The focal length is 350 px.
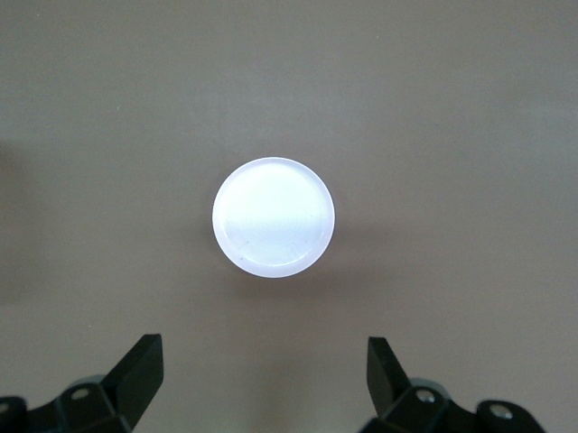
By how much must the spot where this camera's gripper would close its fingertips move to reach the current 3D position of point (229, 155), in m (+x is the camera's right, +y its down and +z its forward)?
(-0.082, -0.154, 0.366)

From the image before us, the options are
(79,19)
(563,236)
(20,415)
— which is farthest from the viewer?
(563,236)

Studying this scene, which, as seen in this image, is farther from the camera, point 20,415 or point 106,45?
point 106,45

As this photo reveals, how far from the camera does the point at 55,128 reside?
515 millimetres

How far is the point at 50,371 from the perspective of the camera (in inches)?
22.33

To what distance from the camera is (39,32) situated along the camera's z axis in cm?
49.6

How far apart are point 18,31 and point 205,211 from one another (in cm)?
36.6

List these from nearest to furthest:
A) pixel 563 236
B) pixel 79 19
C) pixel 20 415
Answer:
pixel 20 415
pixel 79 19
pixel 563 236

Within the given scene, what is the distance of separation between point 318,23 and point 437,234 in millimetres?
369

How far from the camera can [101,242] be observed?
1.776 ft

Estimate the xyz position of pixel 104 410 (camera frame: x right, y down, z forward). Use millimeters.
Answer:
(-55, 56, 101)

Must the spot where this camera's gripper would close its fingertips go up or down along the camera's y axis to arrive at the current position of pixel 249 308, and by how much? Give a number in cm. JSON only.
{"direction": "down", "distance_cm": 8.7}

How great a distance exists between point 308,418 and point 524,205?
502 mm

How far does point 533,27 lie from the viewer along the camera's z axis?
517 mm

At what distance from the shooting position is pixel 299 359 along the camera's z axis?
1.899ft

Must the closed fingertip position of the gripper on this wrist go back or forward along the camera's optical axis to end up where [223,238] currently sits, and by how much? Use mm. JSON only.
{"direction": "forward", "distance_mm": 374}

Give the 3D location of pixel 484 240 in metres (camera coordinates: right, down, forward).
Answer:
(0.312, 0.036, 0.562)

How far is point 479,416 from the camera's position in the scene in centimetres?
9.7

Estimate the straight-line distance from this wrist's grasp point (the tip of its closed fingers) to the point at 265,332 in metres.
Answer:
0.428

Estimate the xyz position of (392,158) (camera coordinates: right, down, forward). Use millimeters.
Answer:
(156, -92, 538)

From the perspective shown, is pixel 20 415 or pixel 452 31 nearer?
pixel 20 415

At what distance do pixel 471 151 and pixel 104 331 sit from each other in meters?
0.652

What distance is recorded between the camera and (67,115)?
51.3cm

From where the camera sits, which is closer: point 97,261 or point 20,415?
point 20,415

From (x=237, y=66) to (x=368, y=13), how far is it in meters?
0.206

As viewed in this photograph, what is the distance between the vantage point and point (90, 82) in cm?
50.8

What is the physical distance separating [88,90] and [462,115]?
0.562 m
